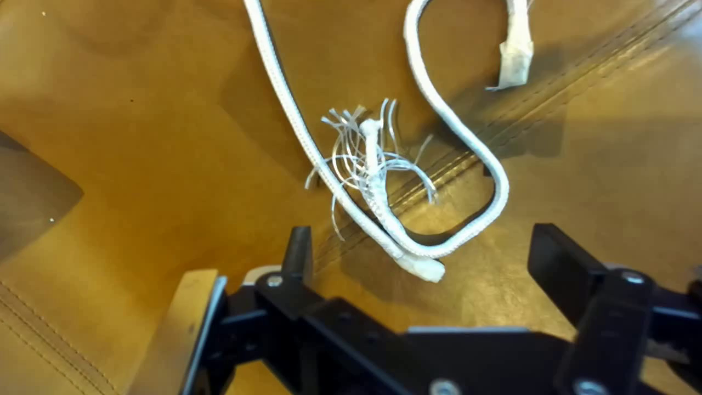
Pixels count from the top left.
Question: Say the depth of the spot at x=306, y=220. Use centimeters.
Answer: Estimated at 22.9 cm.

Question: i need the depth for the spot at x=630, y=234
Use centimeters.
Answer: That's 21.1 cm.

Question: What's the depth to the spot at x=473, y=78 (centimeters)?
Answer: Around 20.0 cm.

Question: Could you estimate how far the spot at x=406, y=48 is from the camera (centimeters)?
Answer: Around 19.8 cm.

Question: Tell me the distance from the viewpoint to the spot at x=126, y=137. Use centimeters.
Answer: 22.8 cm or so.

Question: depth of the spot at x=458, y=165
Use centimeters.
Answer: Approximately 21.1 cm.

